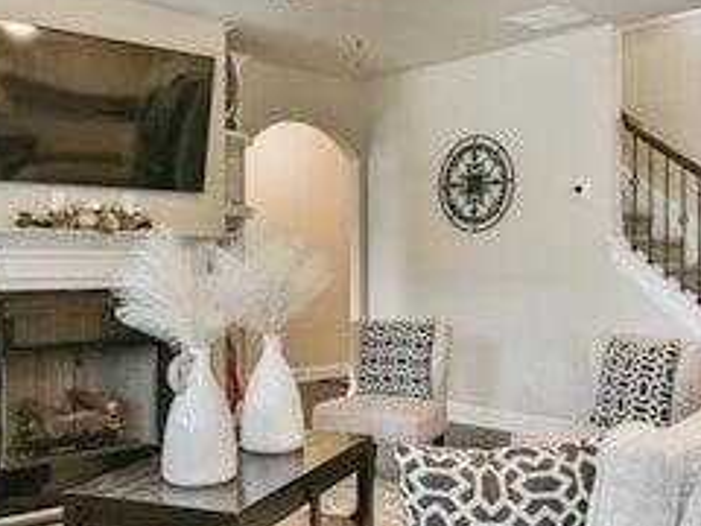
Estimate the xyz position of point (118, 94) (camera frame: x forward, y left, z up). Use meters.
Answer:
(4.83, 1.30, 0.94)

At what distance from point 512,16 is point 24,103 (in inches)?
115

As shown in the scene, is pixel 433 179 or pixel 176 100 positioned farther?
pixel 433 179

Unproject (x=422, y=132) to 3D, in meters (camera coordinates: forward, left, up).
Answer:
(6.91, -0.56, 1.03)

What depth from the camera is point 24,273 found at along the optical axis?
446 centimetres

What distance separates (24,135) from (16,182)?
25 centimetres

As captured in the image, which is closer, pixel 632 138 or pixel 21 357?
pixel 21 357

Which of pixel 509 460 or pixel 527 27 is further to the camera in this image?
pixel 527 27

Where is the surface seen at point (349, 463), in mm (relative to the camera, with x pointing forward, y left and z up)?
(3298, 9, -760)

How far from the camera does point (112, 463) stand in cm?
471

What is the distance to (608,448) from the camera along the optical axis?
142cm

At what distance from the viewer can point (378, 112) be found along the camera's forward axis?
724 centimetres

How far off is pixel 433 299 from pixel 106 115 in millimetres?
3042

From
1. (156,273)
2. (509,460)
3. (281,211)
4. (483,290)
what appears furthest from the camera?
(281,211)

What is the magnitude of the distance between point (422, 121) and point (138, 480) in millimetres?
4599

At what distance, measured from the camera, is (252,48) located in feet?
20.0

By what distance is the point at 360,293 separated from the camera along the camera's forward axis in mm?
7351

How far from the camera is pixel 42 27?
179 inches

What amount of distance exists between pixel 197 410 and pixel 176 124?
105 inches

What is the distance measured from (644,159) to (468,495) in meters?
5.79

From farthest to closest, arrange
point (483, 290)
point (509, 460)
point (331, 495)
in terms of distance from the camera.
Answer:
point (483, 290)
point (331, 495)
point (509, 460)

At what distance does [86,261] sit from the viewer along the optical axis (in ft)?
15.3

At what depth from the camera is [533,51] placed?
609 cm
